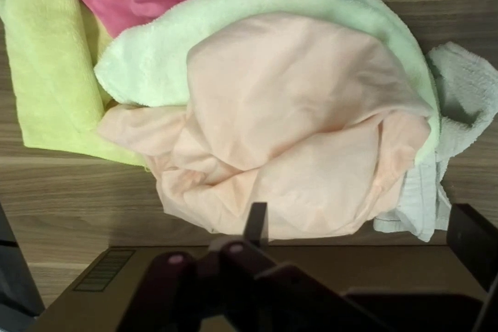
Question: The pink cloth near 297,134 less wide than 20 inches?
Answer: yes

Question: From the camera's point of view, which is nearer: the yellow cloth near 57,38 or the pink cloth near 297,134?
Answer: the pink cloth

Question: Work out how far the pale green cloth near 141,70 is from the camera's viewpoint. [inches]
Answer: 12.5 inches

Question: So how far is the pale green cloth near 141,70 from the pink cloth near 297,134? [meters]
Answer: 0.171 meters

